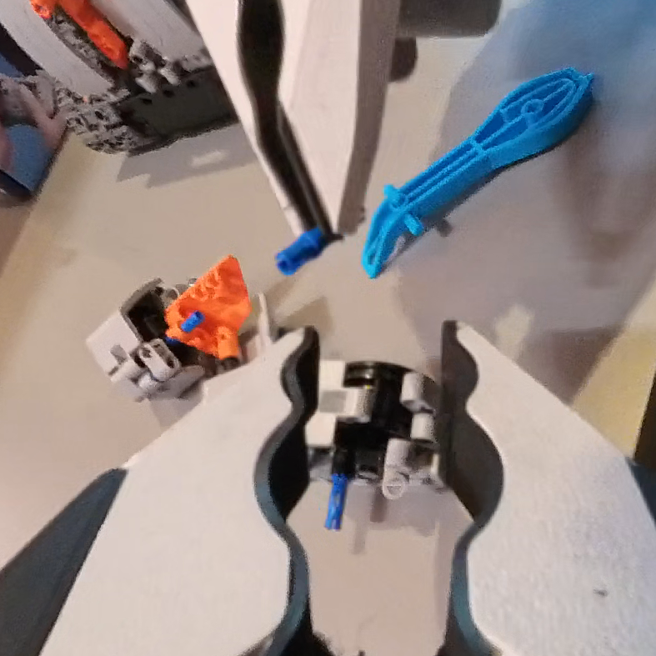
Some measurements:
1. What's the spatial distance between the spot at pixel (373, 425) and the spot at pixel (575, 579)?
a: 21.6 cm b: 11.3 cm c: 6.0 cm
b: 11.3 cm
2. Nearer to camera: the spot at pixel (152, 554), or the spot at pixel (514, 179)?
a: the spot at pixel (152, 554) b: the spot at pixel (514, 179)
a: the spot at pixel (152, 554)
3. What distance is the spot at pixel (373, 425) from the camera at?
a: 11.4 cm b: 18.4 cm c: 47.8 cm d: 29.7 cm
b: 18.4 cm
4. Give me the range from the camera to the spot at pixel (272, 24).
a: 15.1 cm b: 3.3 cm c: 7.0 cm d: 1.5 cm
a: 15.1 cm
